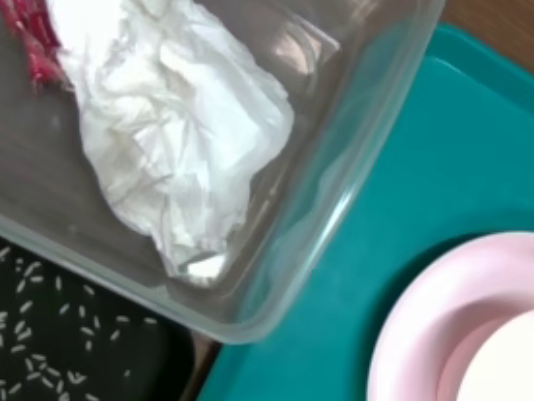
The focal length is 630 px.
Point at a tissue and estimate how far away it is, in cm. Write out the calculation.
Location: (184, 109)
Edge pixels: (84, 150), (225, 31)
Apparent size = sqrt((225 - 84)^2 + (150 - 31)^2) = 185 px
Actual size ≈ 8.6 cm
Depth = focal length * actual size / apparent size = 630 * 8.6 / 185 = 29.3 cm
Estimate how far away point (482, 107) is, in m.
0.38
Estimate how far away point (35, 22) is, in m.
0.28
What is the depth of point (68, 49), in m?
0.28
